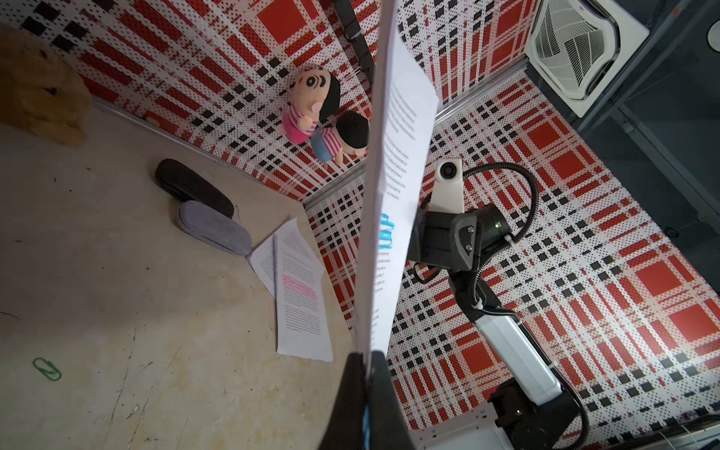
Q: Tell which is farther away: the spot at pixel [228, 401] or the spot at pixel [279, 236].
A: The spot at pixel [279, 236].
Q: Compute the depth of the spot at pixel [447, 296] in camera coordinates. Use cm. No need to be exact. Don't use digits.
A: Eighty-four centimetres.
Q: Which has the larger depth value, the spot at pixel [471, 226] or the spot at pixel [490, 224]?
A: The spot at pixel [490, 224].
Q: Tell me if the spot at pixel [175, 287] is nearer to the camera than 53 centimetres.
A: Yes.
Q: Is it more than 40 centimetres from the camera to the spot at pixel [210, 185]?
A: Yes.
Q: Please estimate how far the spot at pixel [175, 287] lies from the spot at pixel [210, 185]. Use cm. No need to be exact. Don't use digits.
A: Twenty-two centimetres.
